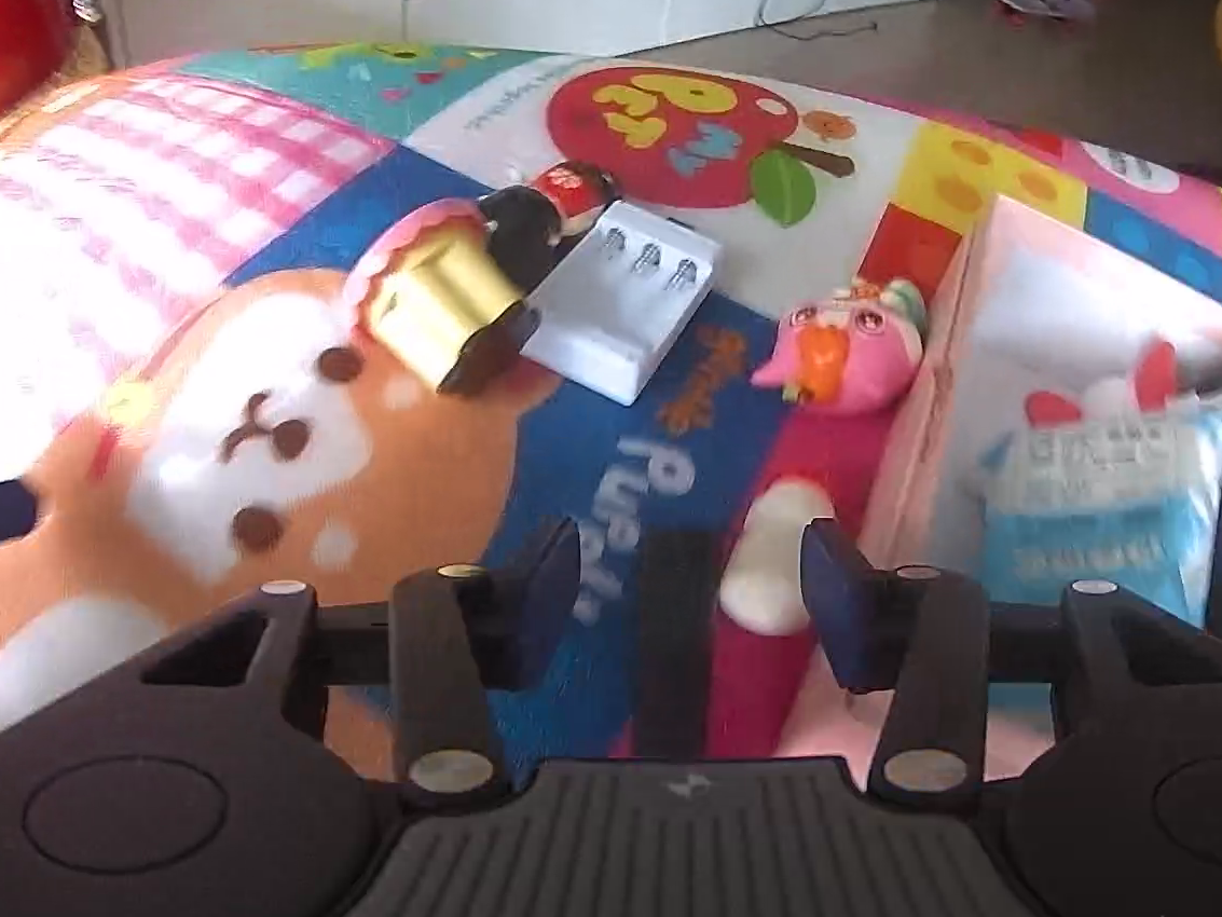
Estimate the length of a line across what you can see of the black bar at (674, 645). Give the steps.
True size ≈ 2.1 cm
Opposite edges: (635, 642), (712, 648)
Size in pixels = √((712 - 635)² + (648 - 642)²) = 77 px
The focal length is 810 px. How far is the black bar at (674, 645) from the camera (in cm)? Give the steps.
Distance = focal length · true size / size in pixels = 810 · 2.1 / 77 = 22.1 cm
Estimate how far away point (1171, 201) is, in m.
0.409
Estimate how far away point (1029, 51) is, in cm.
203.5
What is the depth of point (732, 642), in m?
0.208
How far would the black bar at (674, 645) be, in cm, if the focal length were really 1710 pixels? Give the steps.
Distance = focal length · true size / size in pixels = 1710 · 2.1 / 77 = 46.6 cm
